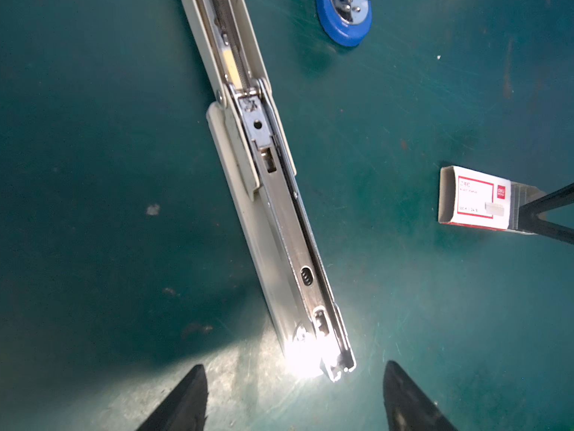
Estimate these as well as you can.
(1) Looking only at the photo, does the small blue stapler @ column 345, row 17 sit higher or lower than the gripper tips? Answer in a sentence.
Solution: In the photo, the small blue stapler @ column 345, row 17 appears higher than the gripper tips.
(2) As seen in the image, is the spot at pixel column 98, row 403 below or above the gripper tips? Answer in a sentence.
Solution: The spot at pixel column 98, row 403 appears below the gripper tips in the image.
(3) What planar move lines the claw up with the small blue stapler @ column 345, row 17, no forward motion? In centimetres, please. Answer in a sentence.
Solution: In the wrist camera view, aligning the jaws with the small blue stapler @ column 345, row 17 takes a move of 3.4 centimetres right and 12.6 centimetres up.
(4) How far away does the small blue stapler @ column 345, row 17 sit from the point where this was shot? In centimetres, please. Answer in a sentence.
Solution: The depth at the small blue stapler @ column 345, row 17 is 15.4 centimetres.
